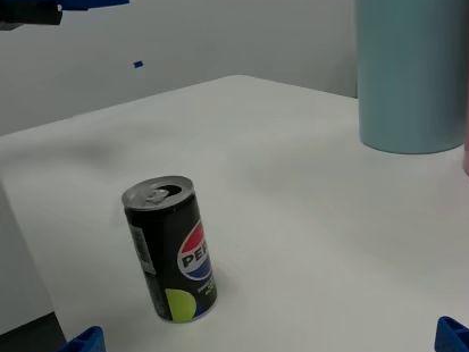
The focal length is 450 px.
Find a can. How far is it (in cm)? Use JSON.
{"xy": [173, 250], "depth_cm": 31.6}
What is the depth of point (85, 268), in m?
0.430
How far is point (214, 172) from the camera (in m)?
0.604
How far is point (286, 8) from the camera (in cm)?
173.6
